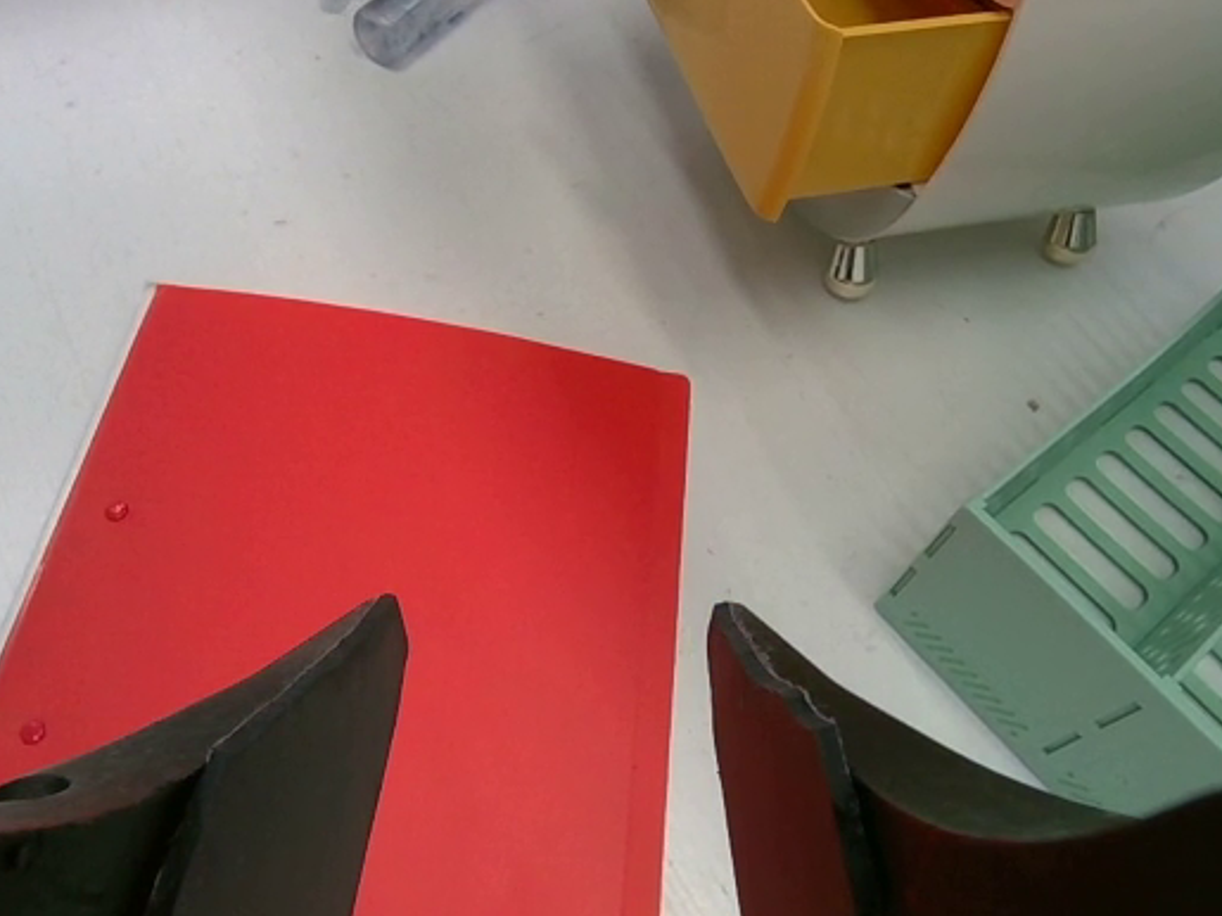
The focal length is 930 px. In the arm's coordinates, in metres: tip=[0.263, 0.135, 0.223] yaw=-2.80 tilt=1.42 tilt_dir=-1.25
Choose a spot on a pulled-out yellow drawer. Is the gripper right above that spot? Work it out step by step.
Pulled-out yellow drawer: at (834, 86)
Where the gripper would land: (515, 858)
Offset right in the image ≈ 0.089 m
Offset up in the image ≈ 0.214 m
Image right, in the arm's axes = (cos(yaw), sin(yaw)) = (cos(-2.80), sin(-2.80)) = (-0.942, -0.335)
Image up, in the arm's axes = (-sin(yaw), cos(yaw)) = (0.335, -0.942)
Move = offset right × image right + offset up × image up = 0.089 × (-0.942, -0.335) + 0.214 × (0.335, -0.942) = (-0.012, -0.231) m
Target = tip + move = (0.263, 0.135) + (-0.012, -0.231) = (0.251, -0.096) m
Distance to move = √((-0.012)² + (-0.231)²) = 0.231 m
Lined up (within 0.02 m)? 0.231 ≥ 0.02, so no
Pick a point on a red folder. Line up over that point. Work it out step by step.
Red folder: at (295, 461)
Where the gripper would land: (515, 858)
Offset right in the image ≈ -0.098 m
Offset up in the image ≈ 0.152 m
Image right, in the arm's axes = (cos(yaw), sin(yaw)) = (cos(-2.80), sin(-2.80)) = (-0.942, -0.335)
Image up, in the arm's axes = (-sin(yaw), cos(yaw)) = (0.335, -0.942)
Move = offset right × image right + offset up × image up = -0.098 × (-0.942, -0.335) + 0.152 × (0.335, -0.942) = (0.143, -0.110) m
Target = tip + move = (0.263, 0.135) + (0.143, -0.110) = (0.406, 0.025) m
Distance to move = √(0.143² + (-0.110)²) = 0.180 m
Lined up already (within 0.02 m)? 0.180 ≥ 0.02, so no
